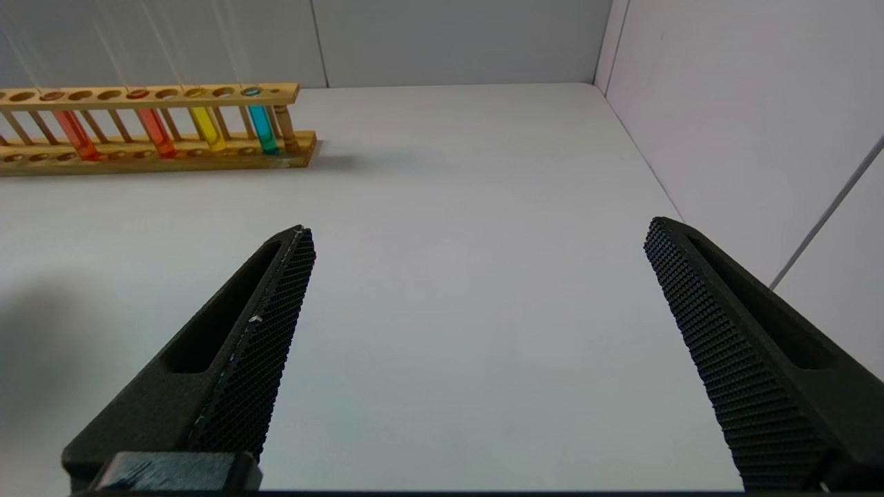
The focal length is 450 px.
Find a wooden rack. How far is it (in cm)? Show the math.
Position in the image: (152, 161)
Endpoints: (157, 86), (159, 172)
Apparent size = sqrt((159 - 157)^2 + (172 - 86)^2) = 86 px
True size: about 9.4 cm
Depth = focal length * true size / apparent size = 450 * 9.4 / 86 = 49.2 cm
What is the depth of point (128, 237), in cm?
40.5
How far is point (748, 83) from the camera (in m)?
0.374
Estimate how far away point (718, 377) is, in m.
0.094
